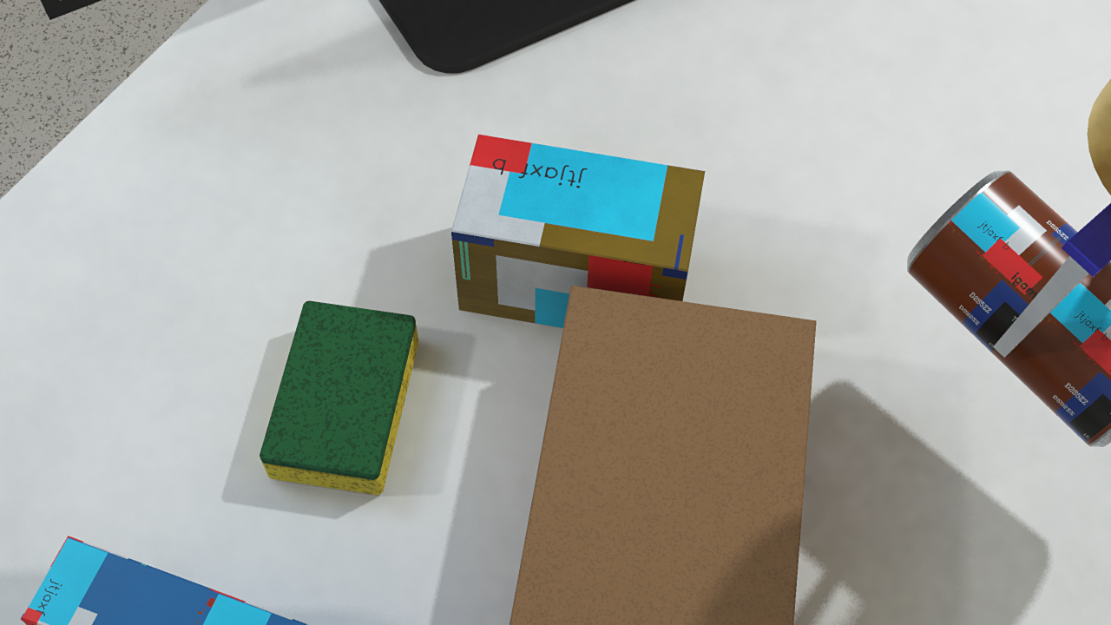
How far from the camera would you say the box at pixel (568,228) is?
I'd estimate 68.8 cm.
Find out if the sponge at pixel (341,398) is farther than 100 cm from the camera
no
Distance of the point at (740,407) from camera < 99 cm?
yes
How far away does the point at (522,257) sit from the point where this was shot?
69.5 cm.
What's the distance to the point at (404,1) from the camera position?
Its depth is about 85.8 cm.
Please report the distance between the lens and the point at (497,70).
Looks like 84.3 cm.
